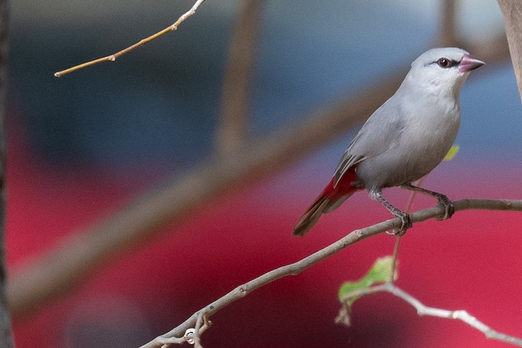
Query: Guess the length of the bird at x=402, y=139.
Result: 0.108 metres
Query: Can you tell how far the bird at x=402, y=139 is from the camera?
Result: 0.639 metres
